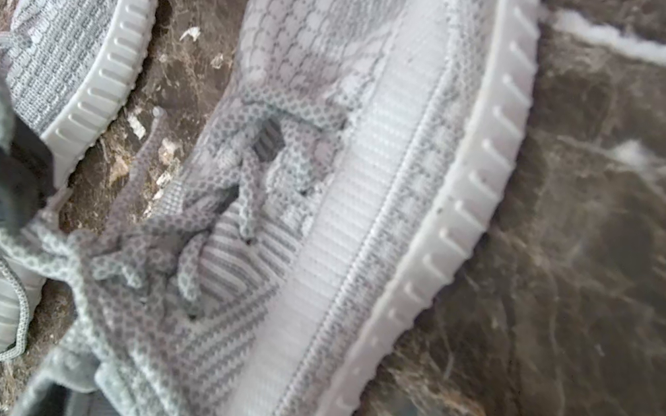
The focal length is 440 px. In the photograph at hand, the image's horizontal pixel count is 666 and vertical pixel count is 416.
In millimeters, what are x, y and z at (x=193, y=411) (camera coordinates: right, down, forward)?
(-32, 44, 97)

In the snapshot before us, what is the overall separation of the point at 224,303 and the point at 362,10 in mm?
87

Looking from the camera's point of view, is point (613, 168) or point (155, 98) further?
point (155, 98)

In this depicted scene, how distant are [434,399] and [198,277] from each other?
8.1cm

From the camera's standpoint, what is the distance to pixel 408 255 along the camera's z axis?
116 millimetres

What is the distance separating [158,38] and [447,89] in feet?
0.538

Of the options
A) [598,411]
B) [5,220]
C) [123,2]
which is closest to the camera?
[5,220]

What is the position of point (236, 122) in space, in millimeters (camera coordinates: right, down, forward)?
(-27, -22, 121)

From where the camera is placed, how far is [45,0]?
0.213 meters

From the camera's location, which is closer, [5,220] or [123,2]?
[5,220]

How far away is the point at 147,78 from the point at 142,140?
31 mm

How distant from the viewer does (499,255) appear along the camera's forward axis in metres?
0.143

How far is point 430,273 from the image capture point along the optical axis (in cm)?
12.2

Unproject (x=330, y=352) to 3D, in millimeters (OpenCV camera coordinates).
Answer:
(-2, 33, 110)

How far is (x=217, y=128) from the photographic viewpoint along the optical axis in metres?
0.119

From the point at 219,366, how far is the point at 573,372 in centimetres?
9.3

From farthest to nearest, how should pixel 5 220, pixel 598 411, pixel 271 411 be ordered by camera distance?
1. pixel 598 411
2. pixel 271 411
3. pixel 5 220

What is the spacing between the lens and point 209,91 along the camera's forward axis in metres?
0.199

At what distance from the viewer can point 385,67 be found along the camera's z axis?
0.121 meters

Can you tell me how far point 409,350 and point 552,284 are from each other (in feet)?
0.141

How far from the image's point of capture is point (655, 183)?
133 mm

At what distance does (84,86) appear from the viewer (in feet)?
0.643

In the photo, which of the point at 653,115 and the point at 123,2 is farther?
the point at 123,2
